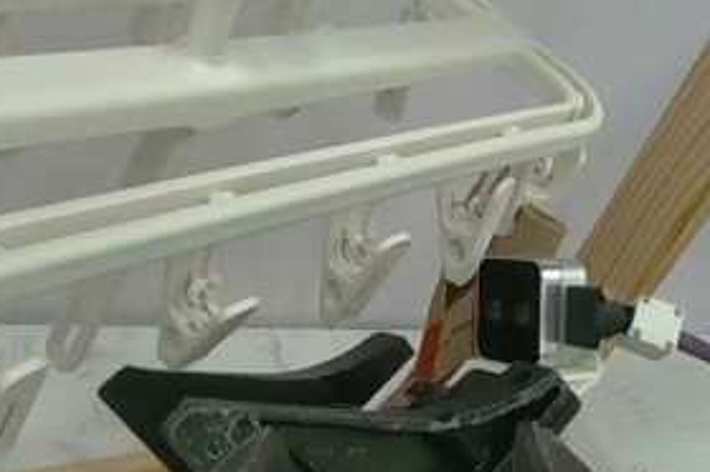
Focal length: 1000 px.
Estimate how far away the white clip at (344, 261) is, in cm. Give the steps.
Real size: about 2.3 cm
Edges: (325, 246), (377, 288)
Size in pixels = sqrt((377 - 325)^2 + (288 - 246)^2) = 67 px
Depth = focal length * real size / size in pixels = 1000 * 2.3 / 67 = 34.3 cm
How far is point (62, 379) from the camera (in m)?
0.79
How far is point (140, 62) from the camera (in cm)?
29.4
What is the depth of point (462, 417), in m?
0.30
